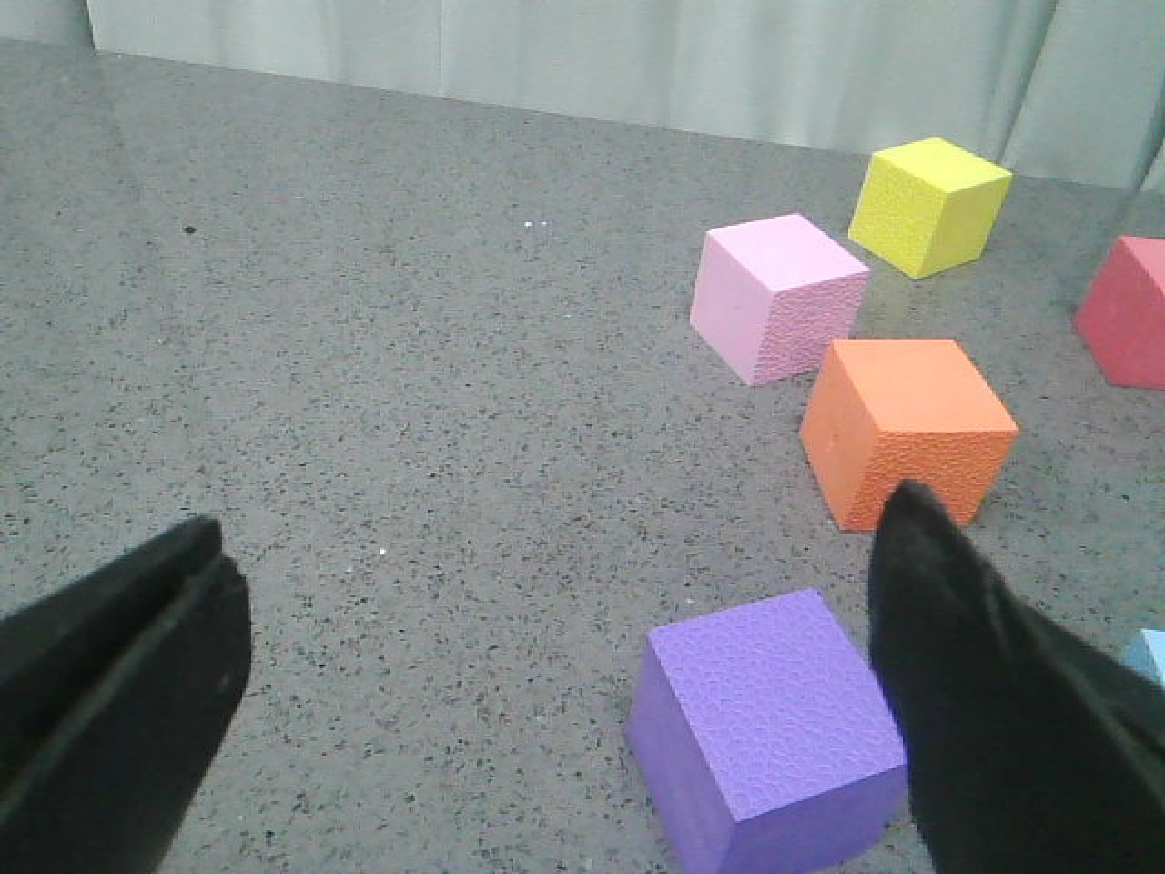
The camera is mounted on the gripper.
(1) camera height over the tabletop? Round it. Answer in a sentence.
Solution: The camera is 28 cm above the tabletop.
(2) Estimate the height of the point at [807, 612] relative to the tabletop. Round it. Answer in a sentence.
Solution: Measured up from the tabletop, the point at [807, 612] is at 6 cm.
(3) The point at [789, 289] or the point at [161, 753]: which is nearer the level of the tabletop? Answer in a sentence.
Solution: Of the point at [789, 289] and the point at [161, 753], the point at [789, 289] is lower.
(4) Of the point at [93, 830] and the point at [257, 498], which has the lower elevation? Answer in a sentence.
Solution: The one that's lower is the point at [257, 498].
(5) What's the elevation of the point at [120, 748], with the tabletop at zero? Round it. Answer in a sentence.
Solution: Relative to the tabletop, the height of the point at [120, 748] is 21 cm.
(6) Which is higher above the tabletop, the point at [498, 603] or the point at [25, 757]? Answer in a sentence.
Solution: The one that's higher is the point at [25, 757].
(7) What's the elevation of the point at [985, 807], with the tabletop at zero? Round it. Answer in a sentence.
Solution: The point at [985, 807] is 21 cm above the tabletop.
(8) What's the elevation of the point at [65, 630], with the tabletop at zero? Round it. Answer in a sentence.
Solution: Relative to the tabletop, the height of the point at [65, 630] is 22 cm.
